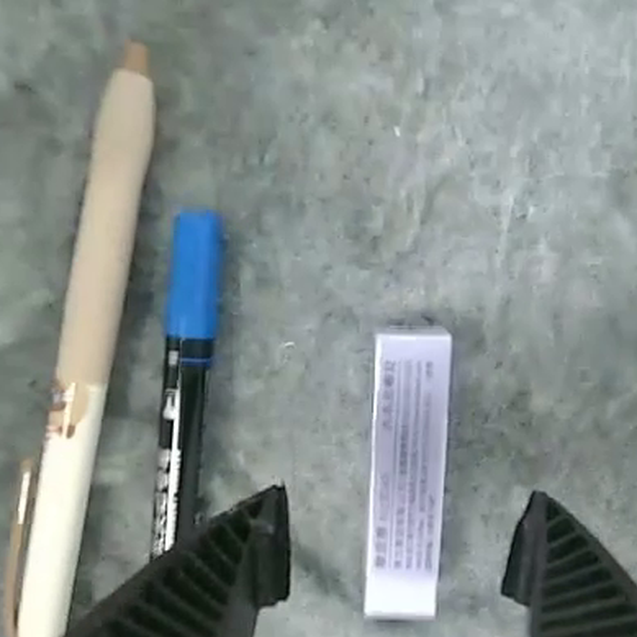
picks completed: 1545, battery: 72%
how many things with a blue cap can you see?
there's just one with a blue cap.
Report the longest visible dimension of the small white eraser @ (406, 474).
About 62 millimeters.
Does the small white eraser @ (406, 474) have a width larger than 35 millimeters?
No.
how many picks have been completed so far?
1545 picks
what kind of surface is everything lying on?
it's all on a mottled grey surface that looks a bit like stone or concrete.
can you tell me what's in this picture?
a beige and white pen, a black marker with a blue cap and a slim pale purple box lie on a grey surface, with two black gripper fingers at the bottom.
